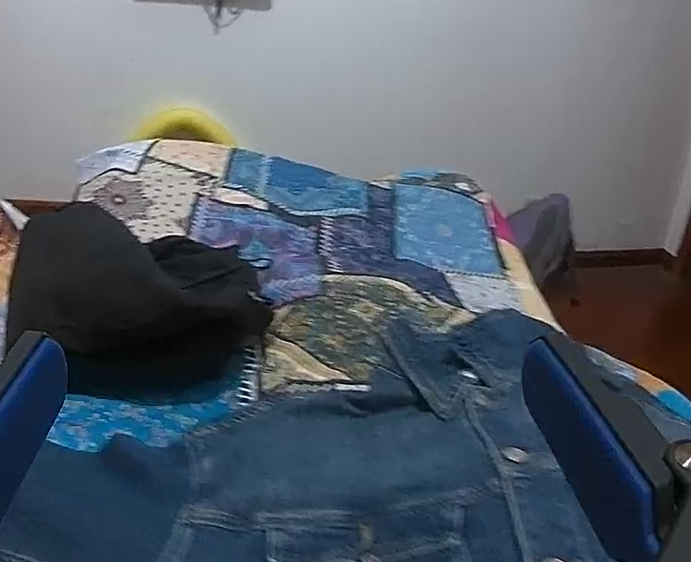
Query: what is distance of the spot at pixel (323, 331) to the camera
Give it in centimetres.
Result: approximately 57.3 cm
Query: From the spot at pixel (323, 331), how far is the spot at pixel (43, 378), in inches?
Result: approximately 18.6 in
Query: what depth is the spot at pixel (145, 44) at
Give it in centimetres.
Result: approximately 136.9 cm
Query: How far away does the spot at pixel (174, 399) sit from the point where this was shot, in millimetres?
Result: approximately 540 mm
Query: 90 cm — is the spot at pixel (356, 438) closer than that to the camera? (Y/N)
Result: Y
